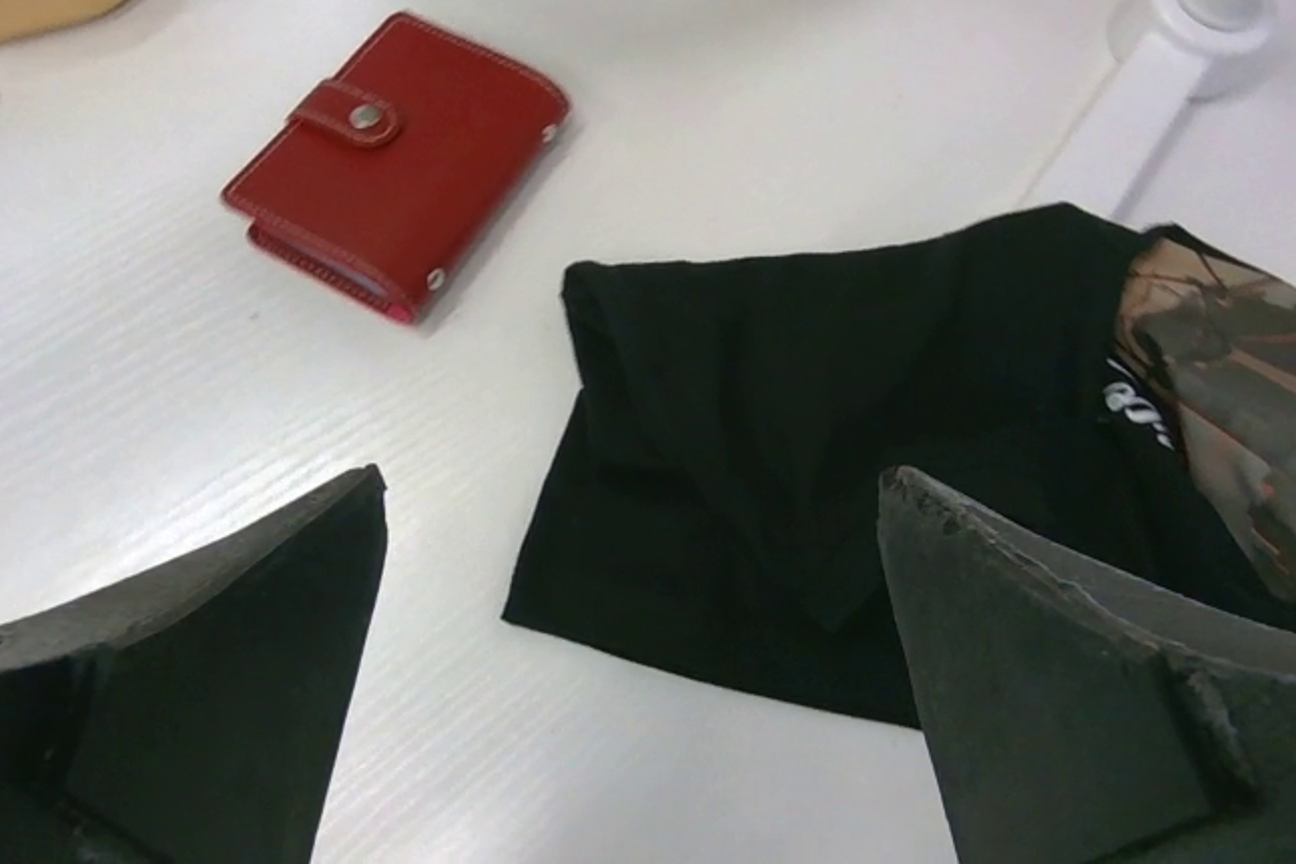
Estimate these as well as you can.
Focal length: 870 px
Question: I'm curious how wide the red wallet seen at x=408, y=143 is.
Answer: Around 8 cm across.

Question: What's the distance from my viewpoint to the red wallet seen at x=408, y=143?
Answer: The camera is 30 cm from the red wallet seen at x=408, y=143.

